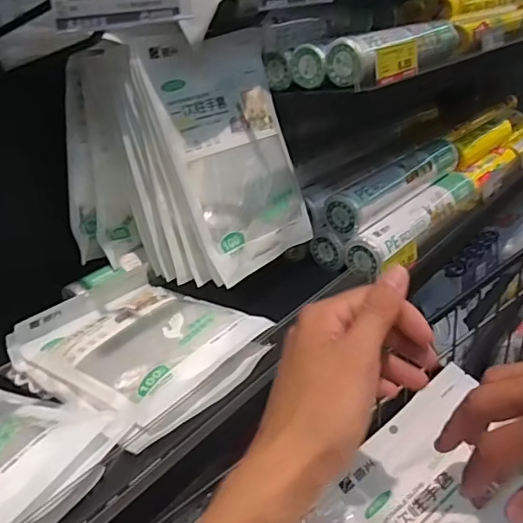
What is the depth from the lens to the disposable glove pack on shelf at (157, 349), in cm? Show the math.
Edge pixels: (7, 352), (273, 324)
True size across the view ≈ 27.1 cm
Size in the image = √((273 − 7)² + (352 − 324)²) = 267 px
Focal length ≈ 510 px
Distance from the camera = focal length × true size / size in the image = 510 × 27.1 / 267 = 51.8 cm
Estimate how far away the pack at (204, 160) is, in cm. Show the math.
Edge pixels: (162, 36), (230, 288)
True size across the view ≈ 29.0 cm
Size in the image = √((230 − 162)² + (288 − 36)²) = 261 px
Distance from the camera = focal length × true size / size in the image = 510 × 29.0 / 261 = 56.7 cm
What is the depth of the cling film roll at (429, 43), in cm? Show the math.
Edge pixels: (326, 68), (459, 43)
True size across the view ≈ 17.1 cm
Size in the image = √((459 − 326)² + (68 − 43)²) = 135 px
Distance from the camera = focal length × true size / size in the image = 510 × 17.1 / 135 = 64.6 cm
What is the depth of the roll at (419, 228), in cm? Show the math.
Edge pixels: (347, 269), (473, 183)
True size across the view ≈ 22.5 cm
Size in the image = √((473 − 347)² + (269 − 183)²) = 153 px
Distance from the camera = focal length × true size / size in the image = 510 × 22.5 / 153 = 75.0 cm
